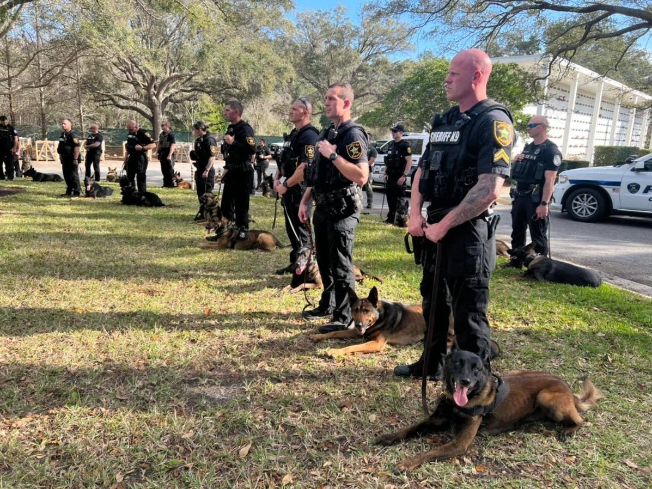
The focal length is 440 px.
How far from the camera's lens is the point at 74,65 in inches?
1028

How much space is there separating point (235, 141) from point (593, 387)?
5612mm

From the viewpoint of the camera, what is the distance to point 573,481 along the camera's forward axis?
2350 mm

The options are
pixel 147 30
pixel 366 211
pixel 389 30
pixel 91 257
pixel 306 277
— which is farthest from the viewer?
pixel 389 30

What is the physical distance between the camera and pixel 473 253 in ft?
8.48

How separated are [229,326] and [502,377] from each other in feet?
8.13

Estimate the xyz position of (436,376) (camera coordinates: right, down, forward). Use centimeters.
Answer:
(84, 100, 331)

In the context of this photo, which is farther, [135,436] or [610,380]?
[610,380]

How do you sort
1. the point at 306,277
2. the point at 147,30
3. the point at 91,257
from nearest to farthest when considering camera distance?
the point at 306,277, the point at 91,257, the point at 147,30

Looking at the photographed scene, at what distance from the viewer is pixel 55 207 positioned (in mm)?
9961

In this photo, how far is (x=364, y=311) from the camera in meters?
3.67

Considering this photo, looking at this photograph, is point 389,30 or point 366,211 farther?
point 389,30

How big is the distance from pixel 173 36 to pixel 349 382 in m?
28.1

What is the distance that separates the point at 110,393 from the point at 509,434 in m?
2.64

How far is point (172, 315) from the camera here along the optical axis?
4.41 meters

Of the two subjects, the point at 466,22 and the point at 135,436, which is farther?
the point at 466,22

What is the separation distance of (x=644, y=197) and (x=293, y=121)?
937 cm

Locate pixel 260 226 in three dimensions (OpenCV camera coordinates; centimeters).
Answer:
(-136, -37, 904)

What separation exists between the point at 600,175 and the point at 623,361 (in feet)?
27.9

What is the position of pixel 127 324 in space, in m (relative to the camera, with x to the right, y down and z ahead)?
(-1.86, 0.76, 4.10)

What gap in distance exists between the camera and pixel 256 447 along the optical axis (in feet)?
8.35

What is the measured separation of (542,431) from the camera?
2729mm

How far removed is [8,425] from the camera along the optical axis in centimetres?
263
